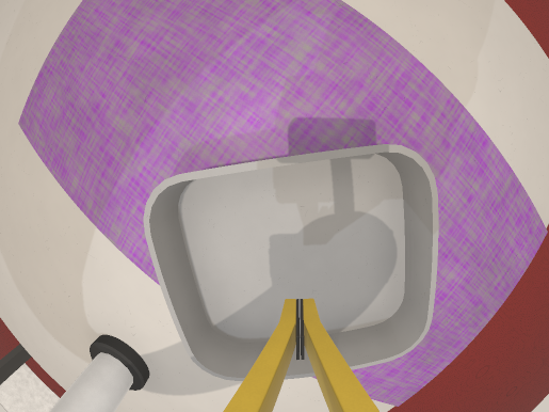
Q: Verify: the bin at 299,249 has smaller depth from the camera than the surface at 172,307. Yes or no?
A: no
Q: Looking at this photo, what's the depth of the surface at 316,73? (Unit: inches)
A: 7.5 inches
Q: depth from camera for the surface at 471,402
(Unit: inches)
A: 45.3 inches
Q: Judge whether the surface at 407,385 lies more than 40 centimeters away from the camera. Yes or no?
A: no
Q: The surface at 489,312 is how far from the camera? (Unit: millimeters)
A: 226 millimeters
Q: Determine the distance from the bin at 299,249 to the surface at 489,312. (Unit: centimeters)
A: 27.4 centimeters
